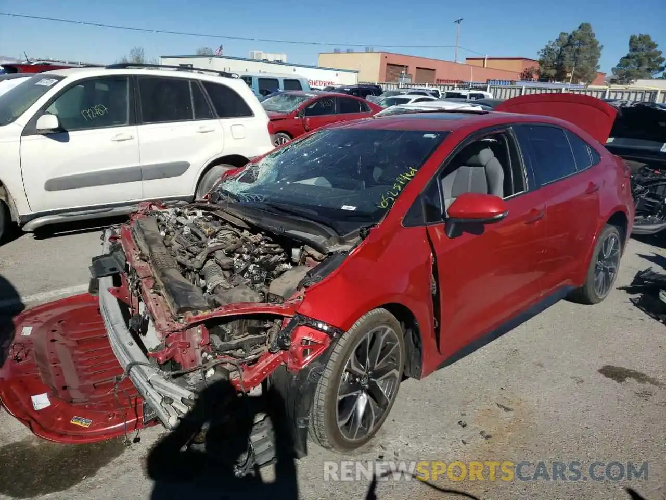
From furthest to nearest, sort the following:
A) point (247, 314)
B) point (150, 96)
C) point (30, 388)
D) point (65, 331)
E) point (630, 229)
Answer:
point (150, 96) > point (630, 229) > point (65, 331) > point (30, 388) > point (247, 314)

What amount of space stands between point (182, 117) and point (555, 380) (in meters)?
5.17

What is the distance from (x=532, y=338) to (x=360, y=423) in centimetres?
210

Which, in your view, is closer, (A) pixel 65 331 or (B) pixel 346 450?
(B) pixel 346 450

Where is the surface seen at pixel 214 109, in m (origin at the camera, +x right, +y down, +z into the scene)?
(-1.54, -1.83, 6.87)

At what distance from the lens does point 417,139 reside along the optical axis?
3.50 meters

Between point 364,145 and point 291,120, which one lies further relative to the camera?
point 291,120

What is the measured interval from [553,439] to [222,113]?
218 inches

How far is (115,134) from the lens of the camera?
237 inches

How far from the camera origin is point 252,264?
3105 millimetres

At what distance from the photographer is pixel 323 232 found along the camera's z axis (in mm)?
2881

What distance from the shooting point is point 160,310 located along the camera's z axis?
265 cm

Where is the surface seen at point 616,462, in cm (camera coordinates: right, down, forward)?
(155, 116, 288)

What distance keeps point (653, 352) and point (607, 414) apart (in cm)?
117

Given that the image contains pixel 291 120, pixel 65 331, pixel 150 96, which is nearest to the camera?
pixel 65 331

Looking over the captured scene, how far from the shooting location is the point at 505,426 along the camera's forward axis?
317cm

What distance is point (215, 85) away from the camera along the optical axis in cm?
693

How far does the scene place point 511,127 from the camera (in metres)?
3.76

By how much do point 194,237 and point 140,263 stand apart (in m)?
0.51

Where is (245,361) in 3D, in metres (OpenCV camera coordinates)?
(-0.43, 0.54, 2.57)

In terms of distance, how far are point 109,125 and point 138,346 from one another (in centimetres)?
405

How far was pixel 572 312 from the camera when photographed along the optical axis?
4840mm

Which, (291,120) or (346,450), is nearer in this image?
(346,450)
